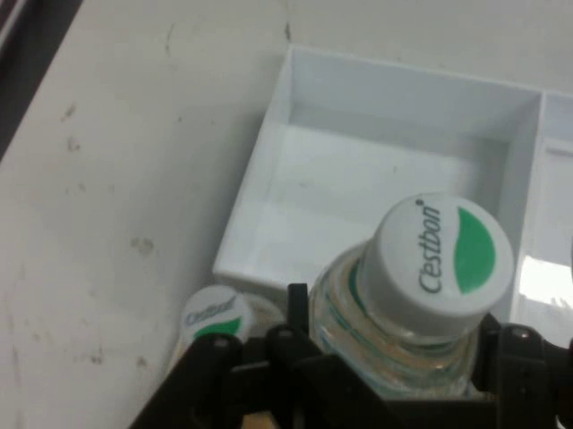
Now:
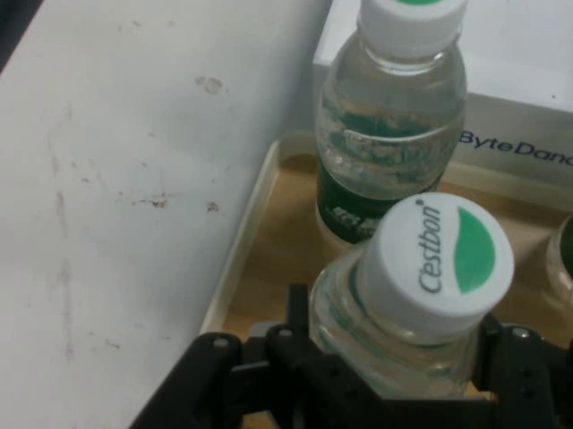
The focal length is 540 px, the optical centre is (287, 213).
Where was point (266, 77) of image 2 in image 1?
[190, 237]
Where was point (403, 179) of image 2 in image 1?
hidden
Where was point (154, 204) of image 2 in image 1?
[92, 359]
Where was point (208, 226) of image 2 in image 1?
[137, 380]
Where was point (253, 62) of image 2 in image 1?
[180, 223]
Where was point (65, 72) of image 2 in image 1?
[20, 233]
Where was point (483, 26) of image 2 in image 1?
[371, 192]
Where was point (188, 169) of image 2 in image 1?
[122, 326]
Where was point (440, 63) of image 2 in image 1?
hidden
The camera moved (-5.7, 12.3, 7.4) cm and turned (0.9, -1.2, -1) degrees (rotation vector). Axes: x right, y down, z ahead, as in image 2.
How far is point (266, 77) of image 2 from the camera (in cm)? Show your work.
In image 1: (190, 237)
Lens distortion: small
Without the rotation = (190, 237) rotated by (-0.9, 1.2, 1) degrees = (201, 244)
Disparity in y = 244 − 77 = 167 px
Pixels from centre = 244 − 213 = 31 px
Depth = (focal length × move down − pixels from centre × move ahead) ÷ disparity = (540 × 12.3 − 31 × 7.4) ÷ 167 = (6642 − 229.4) ÷ 167 = 6412.6 ÷ 167 = 38.4 cm
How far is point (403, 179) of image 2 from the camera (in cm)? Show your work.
In image 1: hidden, so can't triangulate
Depth ≈ 23.4 cm
